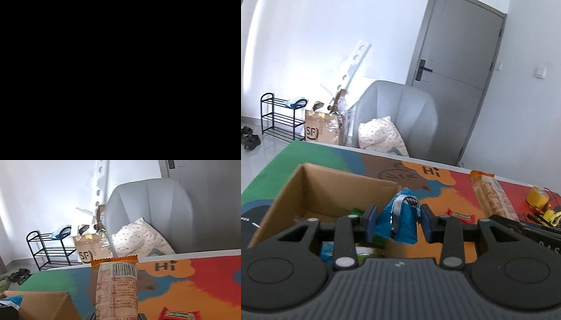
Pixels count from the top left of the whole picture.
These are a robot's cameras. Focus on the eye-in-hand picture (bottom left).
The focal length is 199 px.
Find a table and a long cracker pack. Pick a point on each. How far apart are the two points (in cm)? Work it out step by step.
Table: at (218, 307), depth ≈ 32.9 cm
Long cracker pack: at (116, 296), depth ≈ 14.0 cm
Difference in the image plane ≈ 19.4 cm
Depth difference = 32.9 - 14.0 = 18.9 cm
Straight-line distance = √(difference in the image plane² + depth difference²) = √(19.4² + 18.9²) = 27.1 cm
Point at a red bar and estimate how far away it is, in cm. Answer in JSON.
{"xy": [179, 316], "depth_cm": 31.2}
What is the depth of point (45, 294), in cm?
30.7
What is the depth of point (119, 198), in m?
1.05
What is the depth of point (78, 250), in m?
2.01
